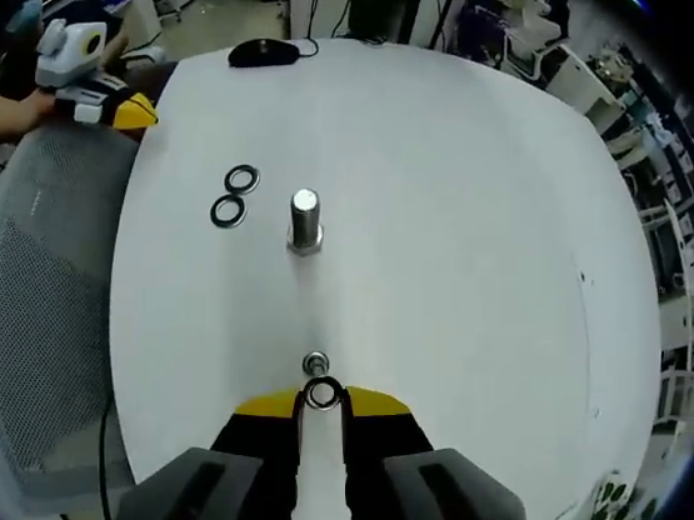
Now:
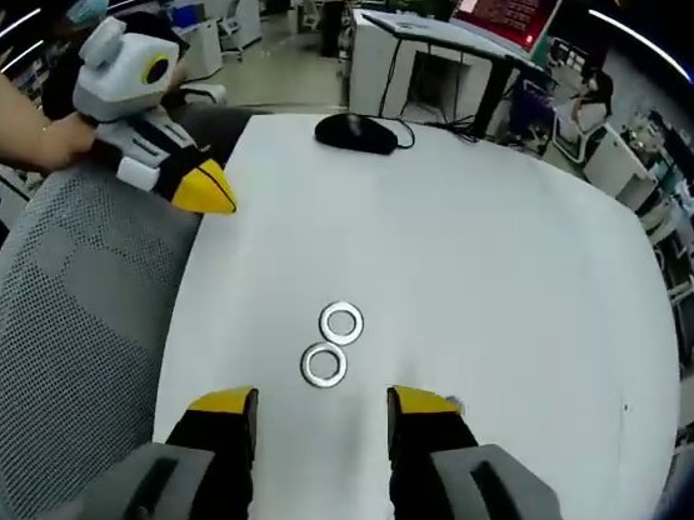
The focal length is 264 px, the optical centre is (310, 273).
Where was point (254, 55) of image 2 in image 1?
[193, 13]
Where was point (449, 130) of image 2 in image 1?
[356, 39]
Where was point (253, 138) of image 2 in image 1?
[180, 77]
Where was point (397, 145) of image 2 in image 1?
[299, 55]
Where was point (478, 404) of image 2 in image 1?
[379, 233]
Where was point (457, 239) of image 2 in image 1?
[349, 111]
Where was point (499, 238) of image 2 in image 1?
[396, 109]
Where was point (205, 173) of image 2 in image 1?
[134, 101]
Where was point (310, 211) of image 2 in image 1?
[221, 114]
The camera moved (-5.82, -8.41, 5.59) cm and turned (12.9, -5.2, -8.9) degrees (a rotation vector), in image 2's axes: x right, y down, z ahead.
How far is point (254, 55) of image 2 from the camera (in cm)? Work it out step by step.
Match in image 1: (193, 13)
Lens distortion: too large to triangulate
Estimated depth ≈ 300.8 cm
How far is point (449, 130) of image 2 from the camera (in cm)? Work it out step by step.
Match in image 1: (356, 39)
Lens distortion: too large to triangulate
Estimated depth ≈ 36.8 cm
